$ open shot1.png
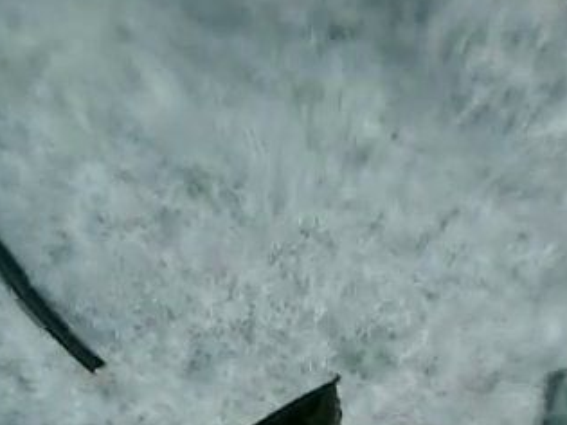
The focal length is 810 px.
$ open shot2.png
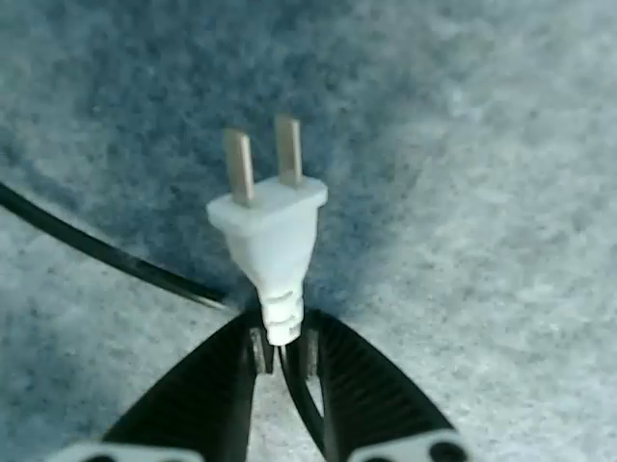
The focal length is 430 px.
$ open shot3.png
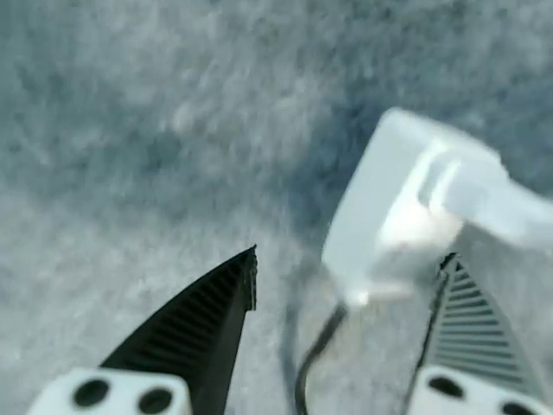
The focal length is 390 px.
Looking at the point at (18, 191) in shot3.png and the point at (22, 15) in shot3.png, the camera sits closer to the point at (22, 15) in shot3.png.
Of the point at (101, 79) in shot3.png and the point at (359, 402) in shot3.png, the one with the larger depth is the point at (359, 402) in shot3.png.
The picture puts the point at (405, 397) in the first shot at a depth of 20 cm.
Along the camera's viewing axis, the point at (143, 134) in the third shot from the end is 20 cm out.
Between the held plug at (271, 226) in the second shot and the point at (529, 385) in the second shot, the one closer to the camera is the held plug at (271, 226) in the second shot.
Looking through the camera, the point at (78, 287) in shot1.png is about 21 cm away.
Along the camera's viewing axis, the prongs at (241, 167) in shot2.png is 9 cm out.
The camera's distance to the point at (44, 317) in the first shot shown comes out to 22 cm.
